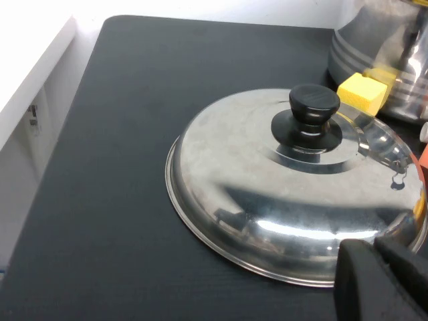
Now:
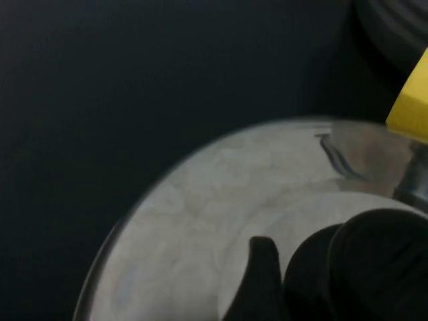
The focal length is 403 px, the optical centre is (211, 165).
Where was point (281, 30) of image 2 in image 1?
[285, 64]
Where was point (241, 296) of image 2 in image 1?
on the gripper
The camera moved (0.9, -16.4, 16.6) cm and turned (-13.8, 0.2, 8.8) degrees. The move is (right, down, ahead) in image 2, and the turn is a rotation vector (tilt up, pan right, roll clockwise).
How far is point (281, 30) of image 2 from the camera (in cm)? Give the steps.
In image 1: (285, 64)
Lens distortion: small
Without the rotation = (285, 64) rotated by (13.8, -0.2, -8.8) degrees = (265, -59)
Shift in y = -59 − 30 = -89 px
Pixels from centre = -59 − 165 = -224 px
Depth = (focal length × move down − pixels from centre × move ahead) ÷ shift = (403 × (-16.4) − (-224) × 16.6) ÷ (-89) = (-6609.2 − (-3718.4)) ÷ (-89) = -2890.8 ÷ (-89) = 32.5 cm
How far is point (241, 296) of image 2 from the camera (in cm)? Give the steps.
In image 1: it moves with the camera, so can't triangulate
Depth by eye ≈ 8.0 cm
